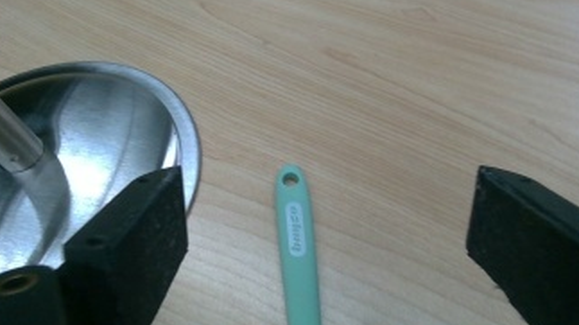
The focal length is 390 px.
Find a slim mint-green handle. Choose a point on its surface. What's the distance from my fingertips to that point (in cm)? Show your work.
Where the fingertips would meet: pixel (325, 185), depth ≈ 11.2 cm
Slim mint-green handle: pixel (300, 263), depth ≈ 15.6 cm
Forward = object depth - fingertip depth = 15.6 - 11.2 = 4.4 cm
Right of the fingertips ≈ -0.7 cm
Down from the fingertips ≈ 3.3 cm
Straight-line distance = sqrt(forward^2 + right^2 + down^2) = sqrt(4.4^2 + (-0.7)^2 + 3.3^2) = 5.5 cm
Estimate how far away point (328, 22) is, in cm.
24.1
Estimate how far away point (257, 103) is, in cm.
20.8
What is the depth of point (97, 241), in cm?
6.7
